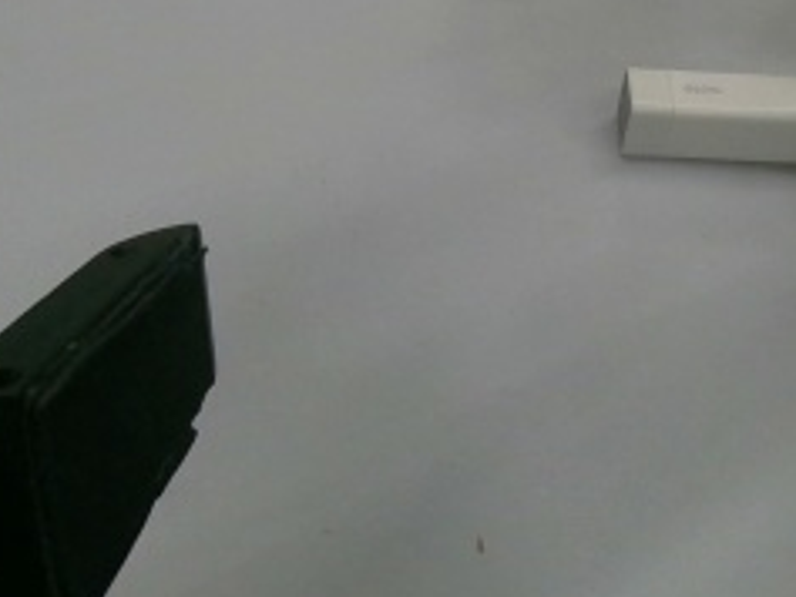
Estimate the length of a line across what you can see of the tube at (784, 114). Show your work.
True size ≈ 2.4 cm
Edges: (782, 161), (786, 77)
Size in the image = sqrt((786 - 782)^2 + (161 - 77)^2) = 84 px
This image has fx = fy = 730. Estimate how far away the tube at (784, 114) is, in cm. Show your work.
Depth = focal length * true size / size in the image = 730 * 2.4 / 84 = 20.9 cm
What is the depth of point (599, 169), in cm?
21.3
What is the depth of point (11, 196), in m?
0.201
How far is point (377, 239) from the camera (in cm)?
19.5
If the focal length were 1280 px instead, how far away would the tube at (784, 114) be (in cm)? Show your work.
Depth = focal length * true size / size in the image = 1280 * 2.4 / 84 = 36.6 cm
